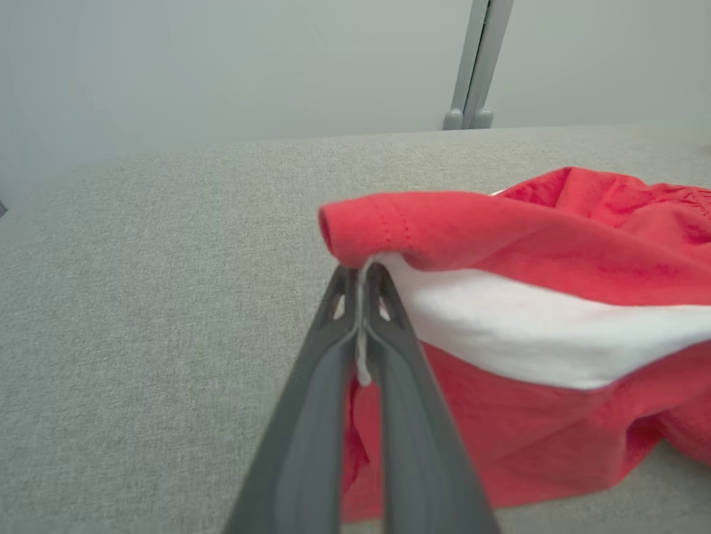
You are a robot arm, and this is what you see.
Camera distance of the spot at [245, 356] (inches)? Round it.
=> About 8 inches.
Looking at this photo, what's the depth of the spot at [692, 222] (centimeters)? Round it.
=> About 20 centimeters.
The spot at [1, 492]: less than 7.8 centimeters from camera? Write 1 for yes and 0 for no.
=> 0
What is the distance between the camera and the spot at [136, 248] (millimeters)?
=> About 261 millimeters.
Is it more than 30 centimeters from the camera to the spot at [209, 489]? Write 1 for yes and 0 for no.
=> 0
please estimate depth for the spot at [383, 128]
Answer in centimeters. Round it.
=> About 76 centimeters.
